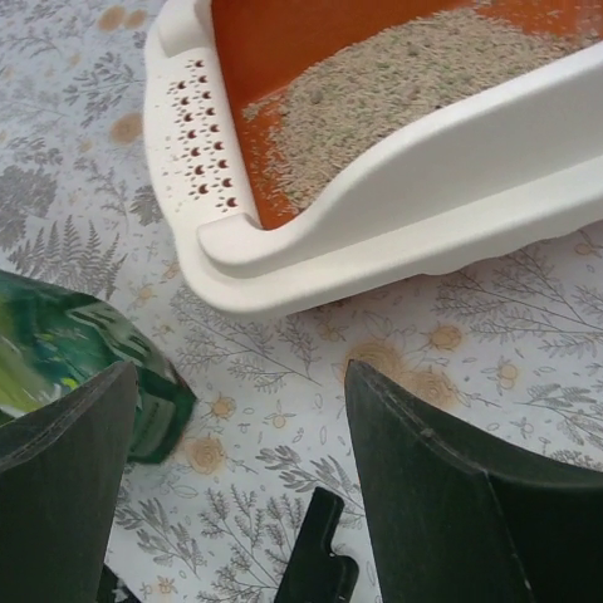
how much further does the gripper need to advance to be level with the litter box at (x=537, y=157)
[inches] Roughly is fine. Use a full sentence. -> The axial distance from the jaws to the litter box is 5 inches.
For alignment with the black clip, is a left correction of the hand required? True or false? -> False.
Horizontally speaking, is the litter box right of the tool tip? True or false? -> True.
